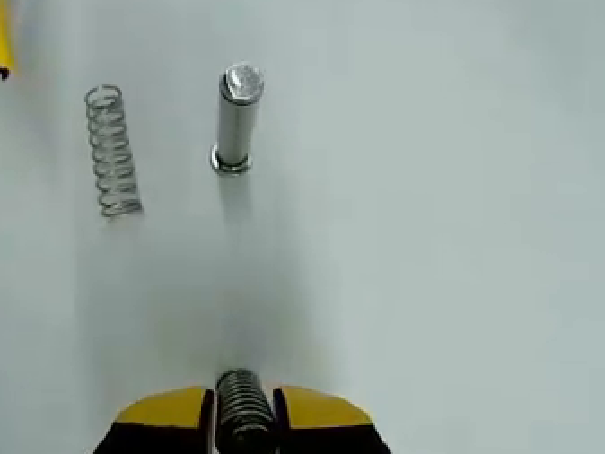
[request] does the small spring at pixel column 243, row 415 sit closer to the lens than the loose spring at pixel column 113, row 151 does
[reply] Yes.
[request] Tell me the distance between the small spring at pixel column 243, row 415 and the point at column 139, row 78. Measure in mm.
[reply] 136 mm
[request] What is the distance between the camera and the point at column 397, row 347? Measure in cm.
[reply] It's roughly 14.6 cm from the lens.
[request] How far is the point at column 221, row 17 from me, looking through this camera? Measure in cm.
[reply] The depth is 15.7 cm.
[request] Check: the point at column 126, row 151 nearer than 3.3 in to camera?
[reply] No.
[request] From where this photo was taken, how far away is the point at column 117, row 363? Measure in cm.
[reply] Close to 12.0 cm.
